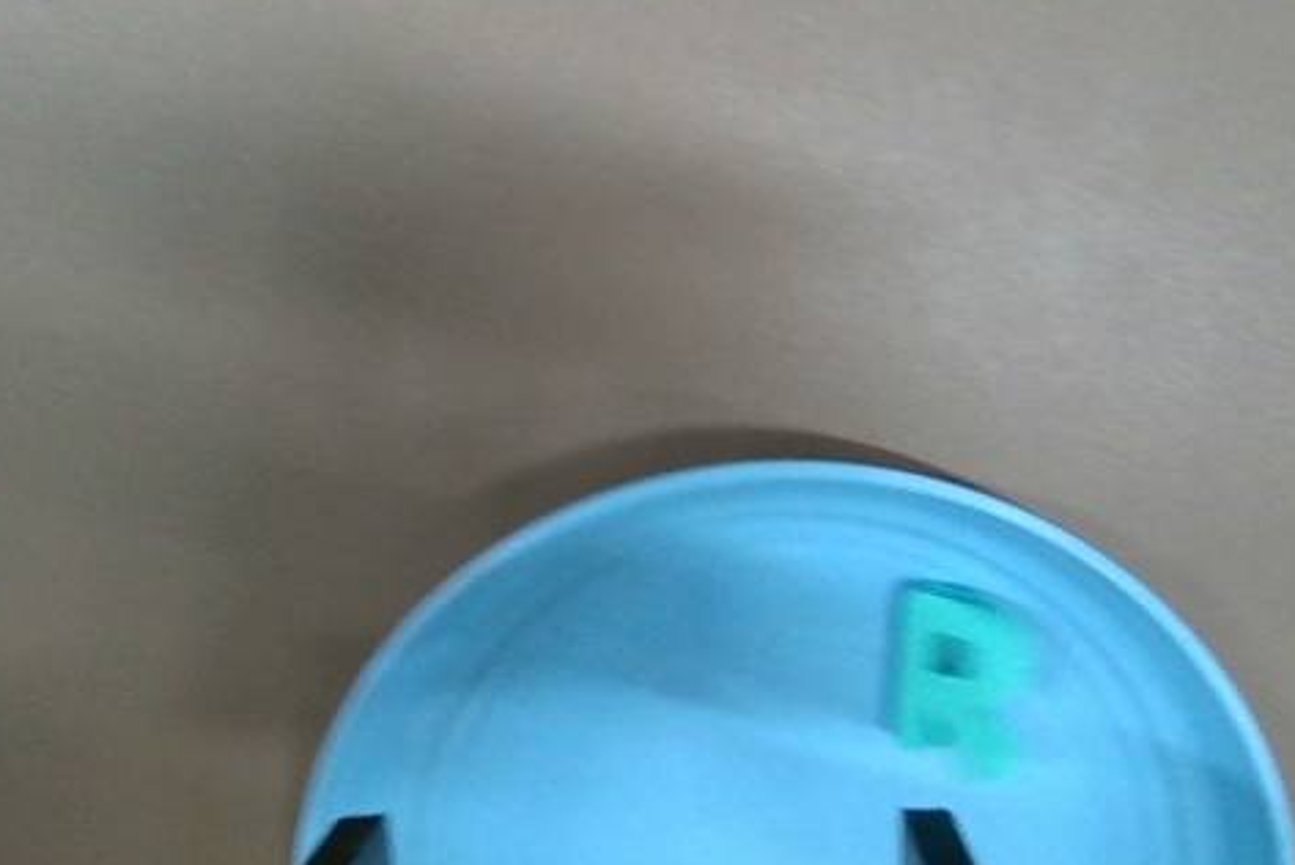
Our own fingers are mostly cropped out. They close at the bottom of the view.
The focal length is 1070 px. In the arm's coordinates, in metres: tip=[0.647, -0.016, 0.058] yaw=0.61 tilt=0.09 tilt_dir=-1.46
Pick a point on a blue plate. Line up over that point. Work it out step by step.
Blue plate: at (544, 698)
Where the gripper would land: (673, 689)
Offset right in the image ≈ -0.027 m
Offset up in the image ≈ -0.002 m
Image right, in the arm's axes = (cos(yaw), sin(yaw)) = (cos(0.61), sin(0.61)) = (0.820, 0.573)
Image up, in the arm's axes = (-sin(yaw), cos(yaw)) = (-0.573, 0.820)
Move = offset right × image right + offset up × image up = -0.027 × (0.820, 0.573) + (-0.002) × (-0.573, 0.820) = (-0.021, -0.017) m
Goal = tip + move = (0.647, -0.016) + (-0.021, -0.017) = (0.626, -0.033) m
Length of the move = √((-0.021)² + (-0.017)²) = 0.027 m
Lined up to begin with (within 0.02 m)? 0.027 ≥ 0.02, so no
